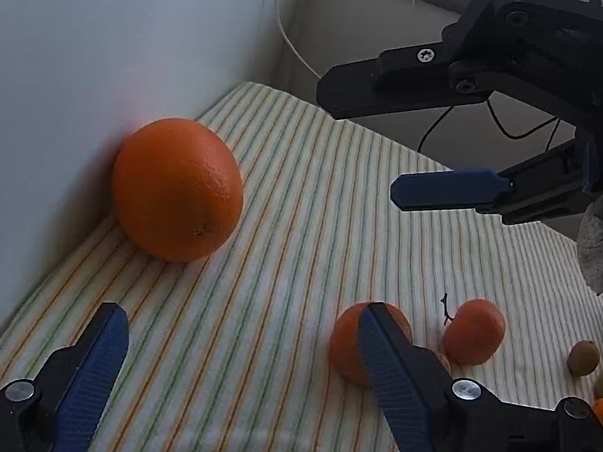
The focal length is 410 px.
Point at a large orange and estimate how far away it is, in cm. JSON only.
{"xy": [175, 176], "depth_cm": 17.0}
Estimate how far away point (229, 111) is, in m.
0.313
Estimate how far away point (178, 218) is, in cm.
17.3
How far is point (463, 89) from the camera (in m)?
0.100
